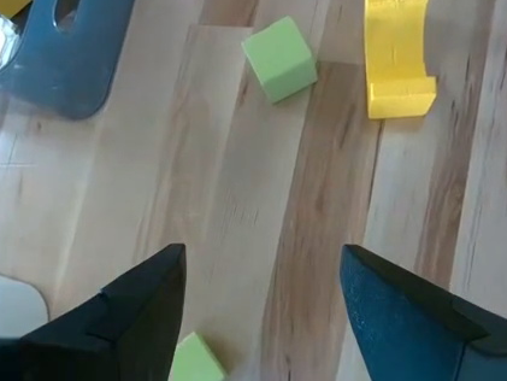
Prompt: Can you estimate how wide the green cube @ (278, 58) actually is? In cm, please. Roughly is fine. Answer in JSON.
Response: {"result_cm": 3}

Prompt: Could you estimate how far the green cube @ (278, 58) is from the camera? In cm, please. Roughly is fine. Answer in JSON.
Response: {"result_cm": 21}

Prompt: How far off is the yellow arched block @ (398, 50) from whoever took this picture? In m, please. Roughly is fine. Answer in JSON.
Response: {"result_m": 0.21}

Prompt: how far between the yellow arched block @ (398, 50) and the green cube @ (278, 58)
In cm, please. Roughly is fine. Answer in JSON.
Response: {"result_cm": 7}

